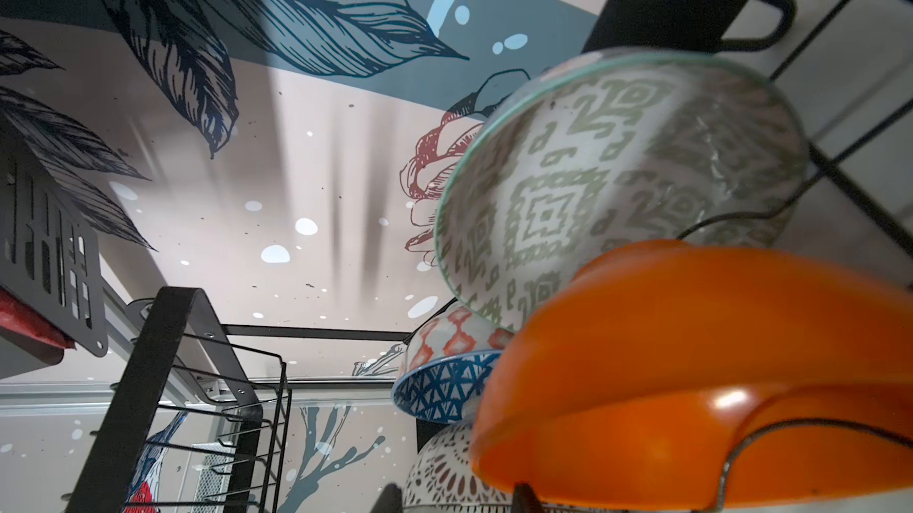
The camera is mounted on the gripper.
<question>Sliding the camera sideways to get the orange bowl seen at (689, 344) out of the shot quickest, which way should it move, right or left?</question>
<answer>left</answer>
<question>Is the grey-green patterned bowl seen at (638, 143) less or more of a hazard to an arm working on the right side of the view than to one on the left?</question>
<answer>more</answer>
